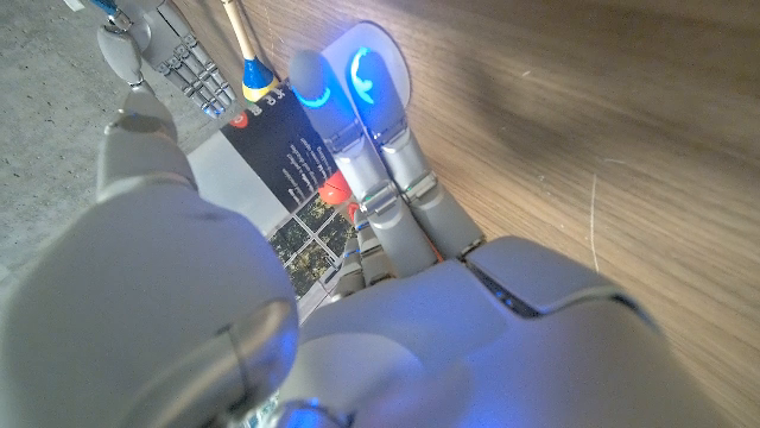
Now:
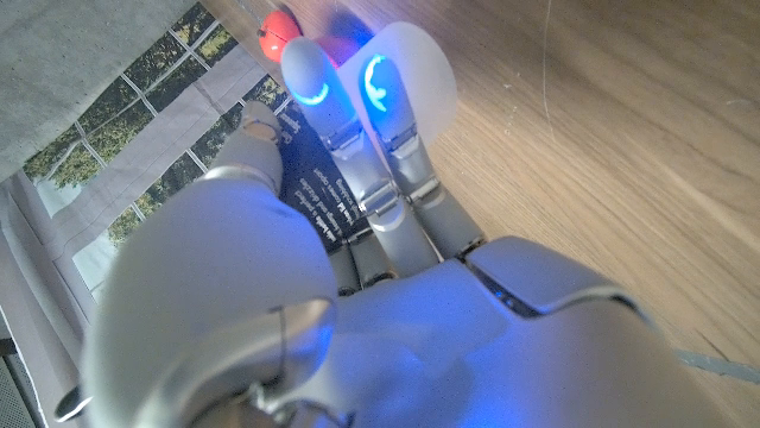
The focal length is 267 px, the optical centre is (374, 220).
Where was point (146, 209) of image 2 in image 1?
hidden
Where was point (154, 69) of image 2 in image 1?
hidden
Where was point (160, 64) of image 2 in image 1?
hidden
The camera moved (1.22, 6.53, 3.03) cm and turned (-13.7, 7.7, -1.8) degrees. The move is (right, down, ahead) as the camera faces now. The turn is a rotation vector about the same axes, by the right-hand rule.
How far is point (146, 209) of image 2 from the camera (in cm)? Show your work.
Match in image 1: hidden, so can't triangulate
Estimated depth ≈ 71.7 cm
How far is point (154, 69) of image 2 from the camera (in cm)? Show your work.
Match in image 1: hidden, so can't triangulate
Estimated depth ≈ 82.6 cm
